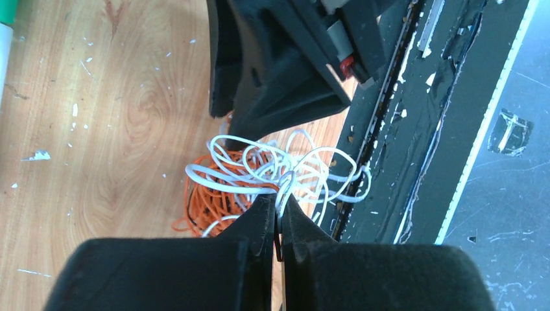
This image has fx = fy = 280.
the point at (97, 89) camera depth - 20 cm.
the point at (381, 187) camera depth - 29 cm.
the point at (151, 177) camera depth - 23 cm.
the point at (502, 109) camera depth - 31 cm.
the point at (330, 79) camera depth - 12 cm.
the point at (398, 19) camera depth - 27 cm.
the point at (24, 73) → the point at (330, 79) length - 21 cm.
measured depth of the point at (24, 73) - 19 cm.
